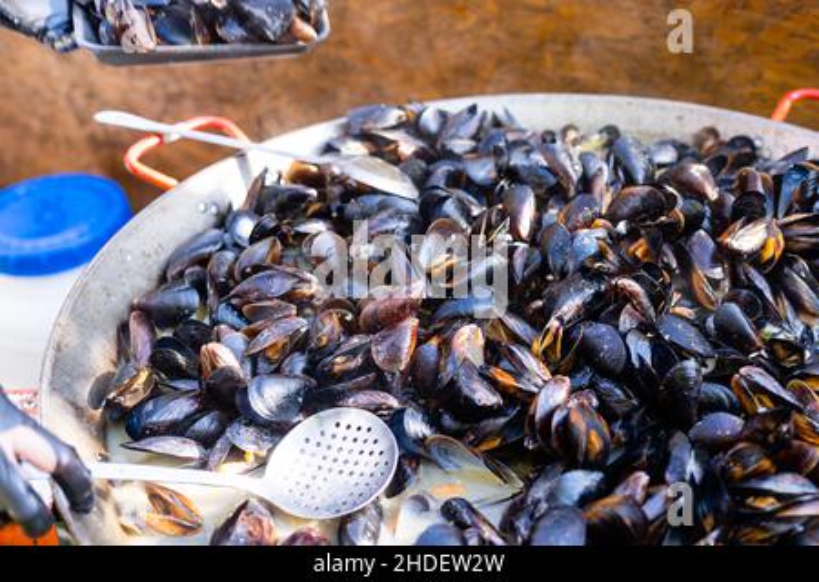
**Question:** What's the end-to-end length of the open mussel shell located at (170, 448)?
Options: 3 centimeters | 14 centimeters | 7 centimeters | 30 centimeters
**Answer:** 7 centimeters

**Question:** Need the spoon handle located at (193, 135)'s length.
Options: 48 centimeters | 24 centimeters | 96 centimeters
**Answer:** 24 centimeters

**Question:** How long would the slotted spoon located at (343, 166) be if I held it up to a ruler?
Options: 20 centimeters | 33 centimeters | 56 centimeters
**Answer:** 33 centimeters

